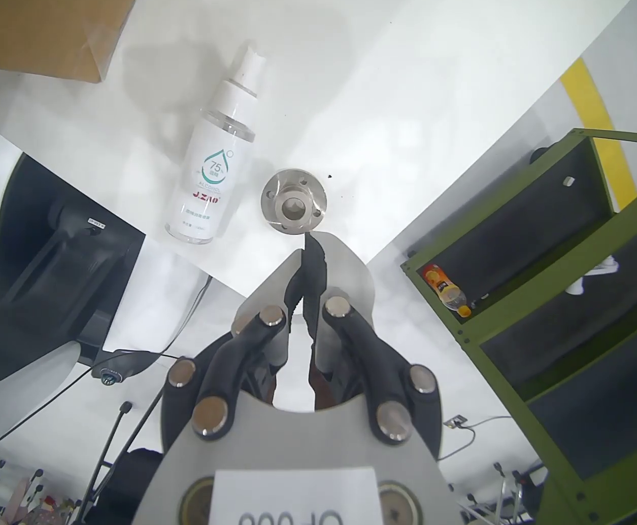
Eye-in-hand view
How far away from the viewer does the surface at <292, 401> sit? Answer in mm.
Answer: Around 1323 millimeters.
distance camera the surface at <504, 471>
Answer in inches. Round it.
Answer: Approximately 76 inches.
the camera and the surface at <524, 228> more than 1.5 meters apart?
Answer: nope
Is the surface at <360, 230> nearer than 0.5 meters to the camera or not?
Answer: yep
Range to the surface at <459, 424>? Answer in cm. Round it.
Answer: Approximately 149 centimeters.
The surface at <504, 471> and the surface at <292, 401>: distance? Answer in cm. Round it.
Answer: I'd say 203 centimeters.
